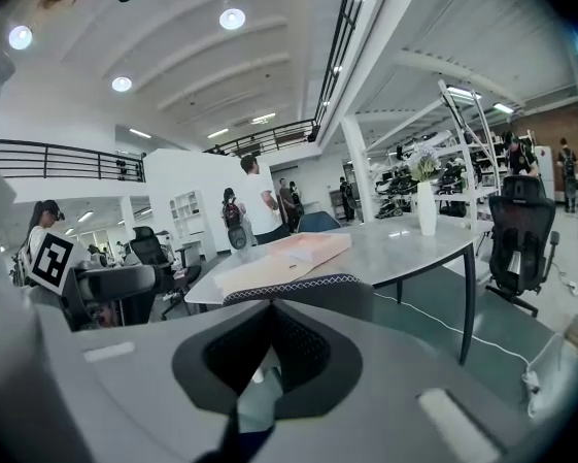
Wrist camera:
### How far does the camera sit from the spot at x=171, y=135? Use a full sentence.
The range from the camera to the spot at x=171, y=135 is 5.19 m.

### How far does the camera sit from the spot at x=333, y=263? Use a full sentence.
The range from the camera to the spot at x=333, y=263 is 0.55 m.

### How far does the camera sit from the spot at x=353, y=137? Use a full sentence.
The range from the camera to the spot at x=353, y=137 is 2.58 m.

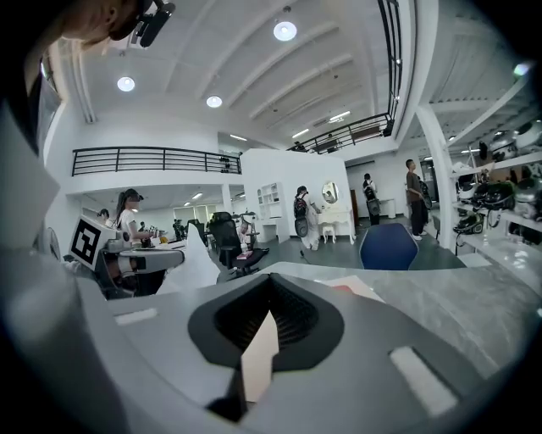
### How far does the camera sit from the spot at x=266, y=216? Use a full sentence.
The range from the camera to the spot at x=266, y=216 is 4.56 m.

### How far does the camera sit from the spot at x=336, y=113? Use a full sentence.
The range from the camera to the spot at x=336, y=113 is 5.78 m.

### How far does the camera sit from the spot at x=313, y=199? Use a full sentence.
The range from the camera to the spot at x=313, y=199 is 3.48 m.

